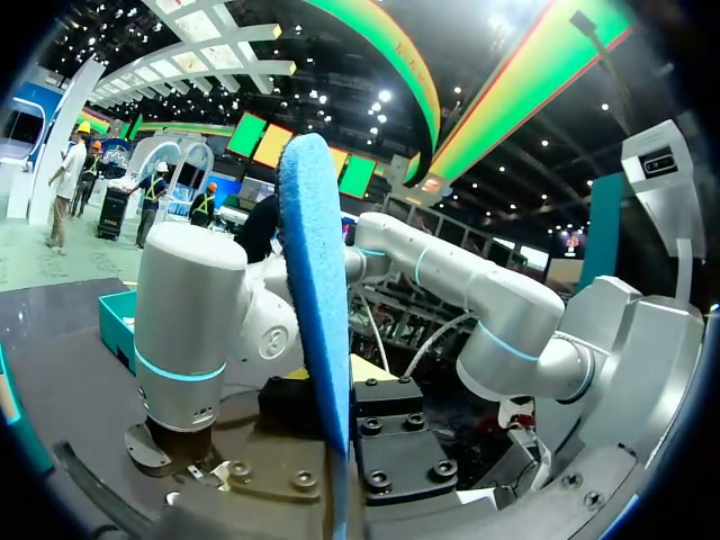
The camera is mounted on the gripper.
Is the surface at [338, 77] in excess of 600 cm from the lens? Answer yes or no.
No
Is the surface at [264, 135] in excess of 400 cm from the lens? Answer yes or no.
Yes
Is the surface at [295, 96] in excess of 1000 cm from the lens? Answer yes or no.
No
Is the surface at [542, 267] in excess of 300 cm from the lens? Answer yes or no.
Yes
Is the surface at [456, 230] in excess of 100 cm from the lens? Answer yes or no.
Yes
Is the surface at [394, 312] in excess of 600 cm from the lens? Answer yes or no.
No
